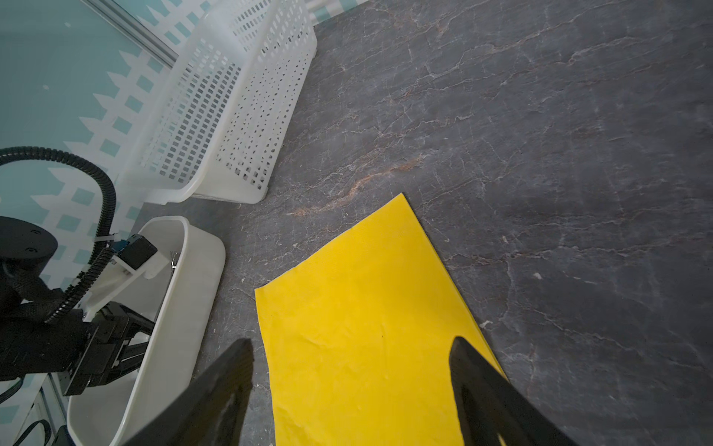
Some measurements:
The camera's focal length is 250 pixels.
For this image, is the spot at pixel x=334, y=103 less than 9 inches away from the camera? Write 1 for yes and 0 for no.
0

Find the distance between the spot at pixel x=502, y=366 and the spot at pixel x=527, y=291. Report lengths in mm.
around 49 millimetres

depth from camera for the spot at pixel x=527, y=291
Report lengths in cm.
around 17.0 centimetres

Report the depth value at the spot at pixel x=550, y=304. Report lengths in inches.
around 6.4 inches

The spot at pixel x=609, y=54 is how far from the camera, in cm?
around 19.3 centimetres

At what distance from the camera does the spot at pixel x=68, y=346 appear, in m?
around 0.243 metres

